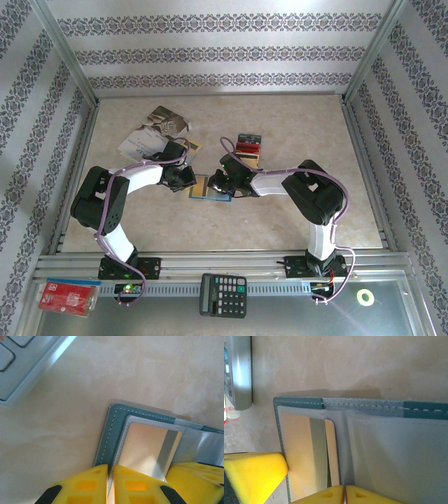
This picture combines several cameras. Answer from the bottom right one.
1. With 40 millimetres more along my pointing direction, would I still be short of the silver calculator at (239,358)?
yes
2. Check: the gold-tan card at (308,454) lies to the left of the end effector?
yes
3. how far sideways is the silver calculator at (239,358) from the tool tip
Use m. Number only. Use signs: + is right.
-0.079
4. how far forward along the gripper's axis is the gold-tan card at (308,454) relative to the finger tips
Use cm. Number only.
2.5
